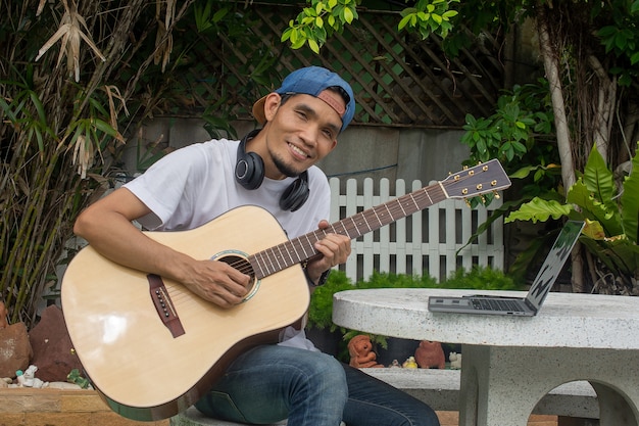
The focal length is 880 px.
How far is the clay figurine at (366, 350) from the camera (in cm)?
454.3
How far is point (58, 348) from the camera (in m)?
4.113
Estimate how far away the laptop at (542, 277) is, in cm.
199.9
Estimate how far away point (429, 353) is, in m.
4.656
